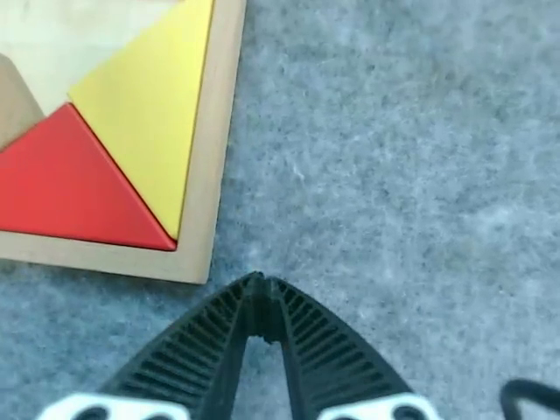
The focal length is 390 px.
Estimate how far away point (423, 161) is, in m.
0.138
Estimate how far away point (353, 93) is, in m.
0.143
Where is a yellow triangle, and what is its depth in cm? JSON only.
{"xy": [136, 101], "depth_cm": 13.9}
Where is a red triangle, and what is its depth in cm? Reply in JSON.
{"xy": [63, 187], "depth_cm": 13.7}
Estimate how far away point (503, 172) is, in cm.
13.5
